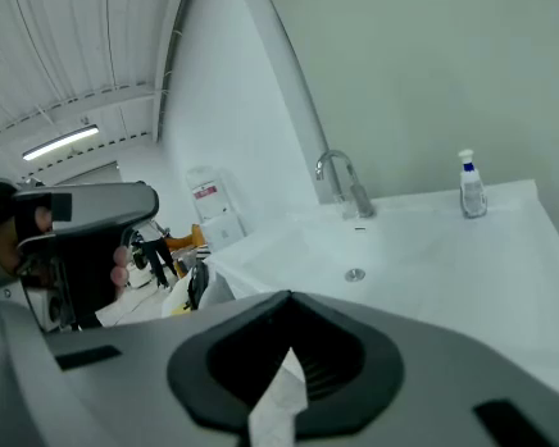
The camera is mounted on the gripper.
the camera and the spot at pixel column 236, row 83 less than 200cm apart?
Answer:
Yes
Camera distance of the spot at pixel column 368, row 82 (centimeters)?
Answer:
58.2cm
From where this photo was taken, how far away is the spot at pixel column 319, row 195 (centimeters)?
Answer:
86.8cm
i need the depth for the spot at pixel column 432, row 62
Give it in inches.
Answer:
15.1in
